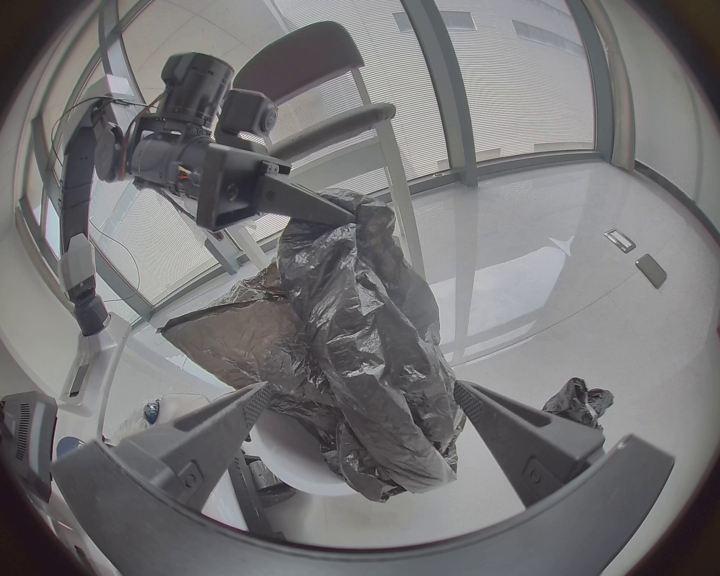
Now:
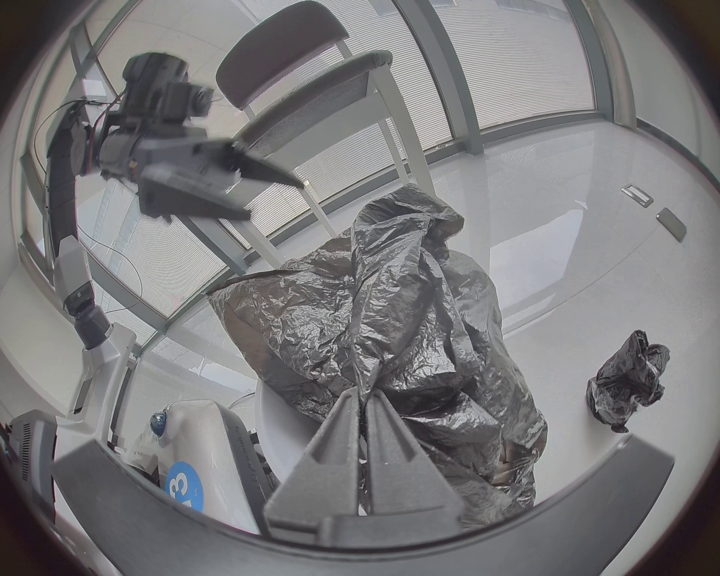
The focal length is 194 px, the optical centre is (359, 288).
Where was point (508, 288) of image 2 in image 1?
[476, 320]
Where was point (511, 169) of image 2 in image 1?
[500, 205]
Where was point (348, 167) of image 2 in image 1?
[347, 184]
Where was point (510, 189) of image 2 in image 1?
[496, 225]
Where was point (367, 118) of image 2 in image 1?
[365, 164]
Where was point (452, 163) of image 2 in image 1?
[446, 192]
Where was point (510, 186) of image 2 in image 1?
[496, 222]
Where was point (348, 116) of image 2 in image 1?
[349, 160]
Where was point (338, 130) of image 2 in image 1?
[339, 171]
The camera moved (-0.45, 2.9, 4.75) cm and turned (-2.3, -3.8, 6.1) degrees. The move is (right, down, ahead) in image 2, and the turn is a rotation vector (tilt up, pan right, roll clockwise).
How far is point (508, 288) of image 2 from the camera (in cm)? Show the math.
Same point in image 1: (476, 320)
Lens distortion: too large to triangulate
Depth by eye: about 35.1 cm
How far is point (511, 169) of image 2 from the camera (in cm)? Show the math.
Same point in image 1: (500, 205)
Lens distortion: too large to triangulate
Depth by eye: about 57.8 cm
